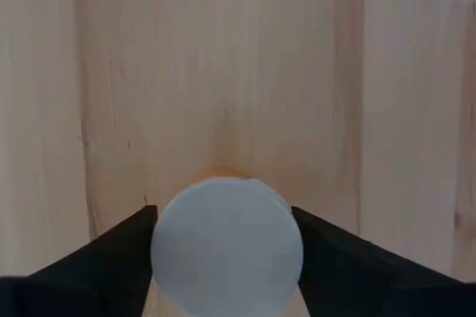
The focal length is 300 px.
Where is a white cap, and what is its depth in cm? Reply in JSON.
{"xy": [226, 243], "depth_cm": 8.8}
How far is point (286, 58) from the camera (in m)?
0.146
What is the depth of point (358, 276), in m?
0.068
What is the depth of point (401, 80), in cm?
14.5
